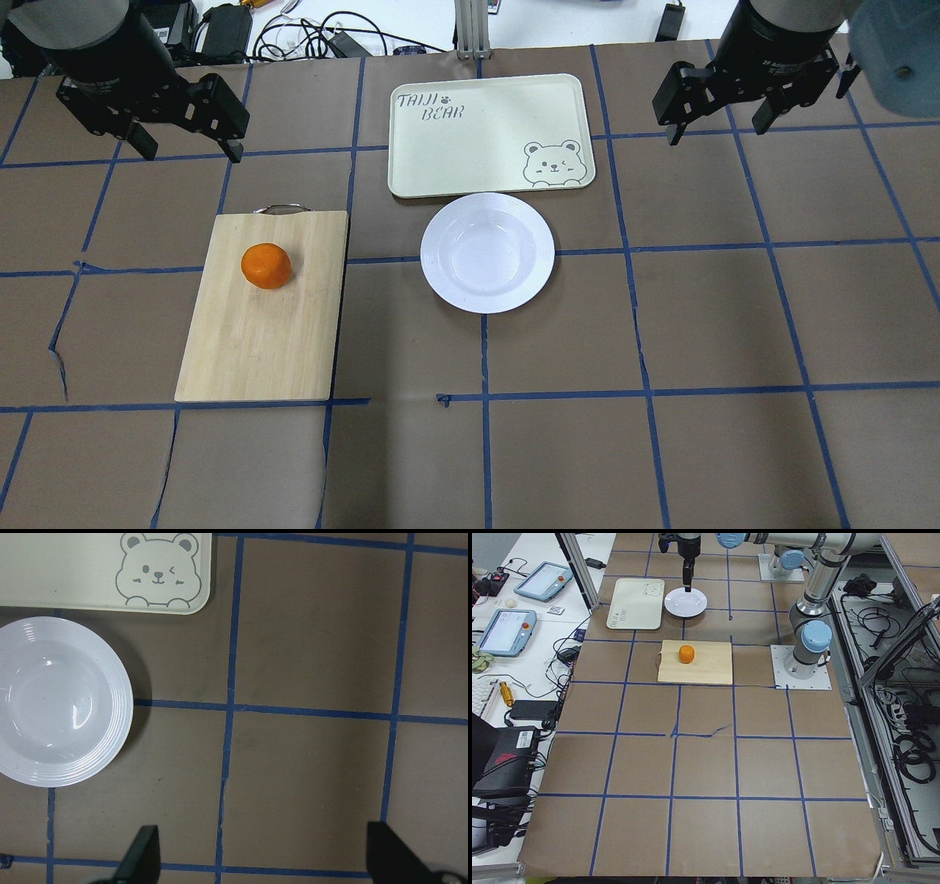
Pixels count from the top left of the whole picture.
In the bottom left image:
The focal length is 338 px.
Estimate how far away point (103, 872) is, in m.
0.496
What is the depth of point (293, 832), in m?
0.501
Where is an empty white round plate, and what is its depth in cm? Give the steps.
Pixel: (58, 711)
Endpoints: (66, 619), (66, 785)
Span in pixels = 785 - 619 = 166 px
True span ≈ 22.2 cm
Distance = focal length × true span / span in pixels = 338 × 22.2 / 166 = 45.2 cm
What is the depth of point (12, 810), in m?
0.483
